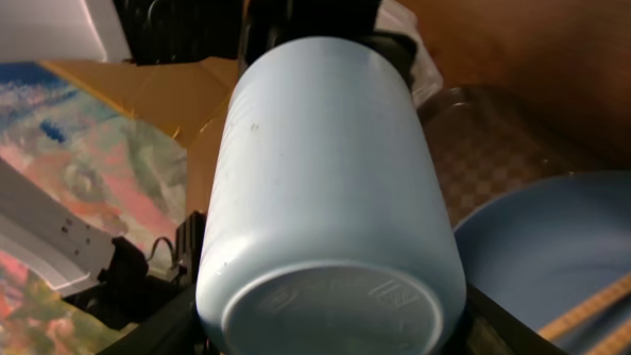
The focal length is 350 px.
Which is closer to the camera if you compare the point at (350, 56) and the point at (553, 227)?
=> point at (350, 56)
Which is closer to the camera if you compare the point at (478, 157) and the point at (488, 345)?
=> point at (488, 345)
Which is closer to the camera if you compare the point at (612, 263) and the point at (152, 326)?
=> point at (152, 326)
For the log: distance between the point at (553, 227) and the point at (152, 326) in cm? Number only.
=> 25.4
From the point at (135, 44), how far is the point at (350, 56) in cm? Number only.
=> 17.4
